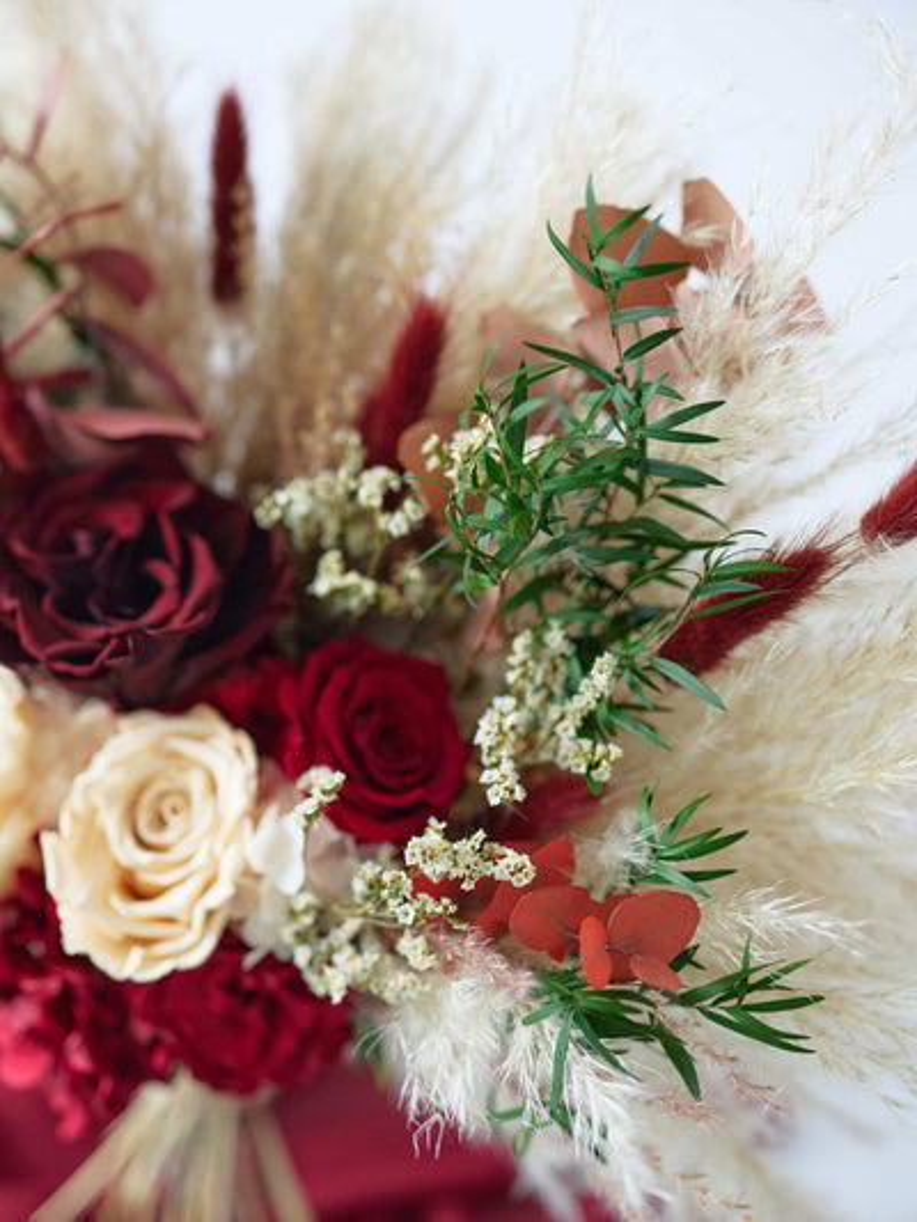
Could you check which is nearer to the camera, the red carnation at <241, 1021> or the green foliage sprig at <594, 505>?
A. the red carnation B. the green foliage sprig
=> B.
What's the depth of the dried burgundy bunny tail at <230, 200> in this frame?
A. 0.171 m B. 0.785 m C. 0.367 m
=> C.
Is the cream rose at <152, 844> farther from the camera than pixel <248, 335>, or is it the other way around?
A. the cream rose at <152, 844> B. pixel <248, 335>
=> B.
What distance separates the deep red rose at <356, 730> from the camera?
A. 0.182 m B. 0.515 m C. 0.306 m
=> C.
Of pixel <748, 85> and pixel <216, 388>, is the latter farther from the camera?
A. Yes B. No
=> A.
Between the red carnation at <241, 1021> and pixel <748, 85>, how far is it?
A. 0.175 m B. 0.254 m
=> B.
how far away is pixel <771, 826> from the camera in this shot
A. 0.208 m B. 0.306 m C. 0.448 m
=> B.
